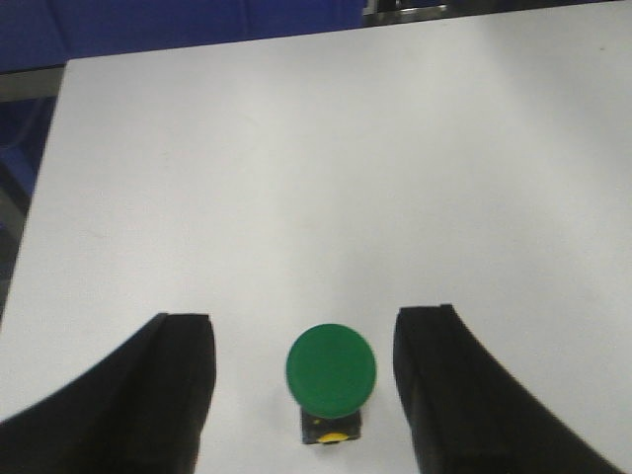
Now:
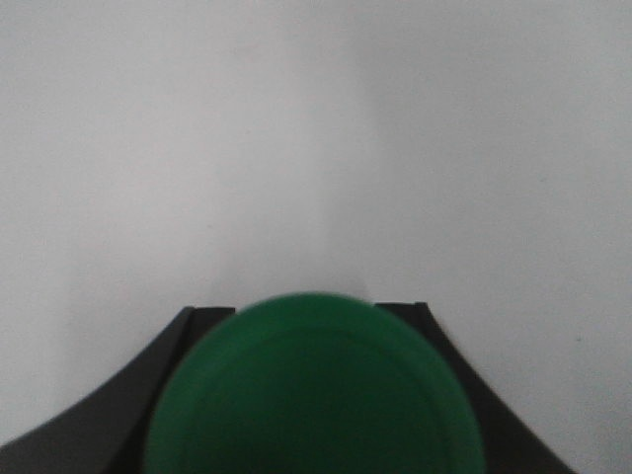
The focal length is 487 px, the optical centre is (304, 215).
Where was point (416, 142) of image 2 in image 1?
[401, 264]
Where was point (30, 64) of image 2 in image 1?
[214, 226]
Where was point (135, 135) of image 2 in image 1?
[265, 260]
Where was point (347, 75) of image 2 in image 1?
[366, 232]
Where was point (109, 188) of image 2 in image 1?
[253, 284]
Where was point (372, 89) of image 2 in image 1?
[379, 238]
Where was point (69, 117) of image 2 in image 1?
[233, 251]
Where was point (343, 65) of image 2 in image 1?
[364, 227]
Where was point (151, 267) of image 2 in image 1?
[274, 321]
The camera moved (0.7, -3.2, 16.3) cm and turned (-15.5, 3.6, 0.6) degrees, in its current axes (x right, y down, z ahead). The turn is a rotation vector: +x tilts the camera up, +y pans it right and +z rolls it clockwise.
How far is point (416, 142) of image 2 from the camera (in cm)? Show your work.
In image 1: (401, 264)
Lens distortion: small
Corrected for the turn = (401, 264) rotated by (15.5, -3.6, -0.6) degrees = (370, 131)
Disparity in x = 370 − 416 = -46 px
Pixels from centre = 370 − 304 = 66 px
Depth = (focal length × move right − pixels from centre × move ahead) / disparity = (487 × 0.7 − 66 × 16.3) / (-46) = (340.9 − 1075.8) / (-46) = -734.9 / (-46) = 16.0 cm
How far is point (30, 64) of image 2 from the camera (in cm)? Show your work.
In image 1: (214, 226)
Lens distortion: small
Corrected for the turn = (214, 226) rotated by (15.5, -3.6, -0.6) degrees = (178, 92)
Disparity in x = 178 − 30 = 148 px
Pixels from centre = 178 − 304 = -126 px
Depth = (focal length × move right − pixels from centre × move ahead) / disparity = (487 × 0.7 − (-126) × 16.3) / 148 = (340.9 − (-2053.8)) / 148 = 2394.7 / 148 = 16.2 cm
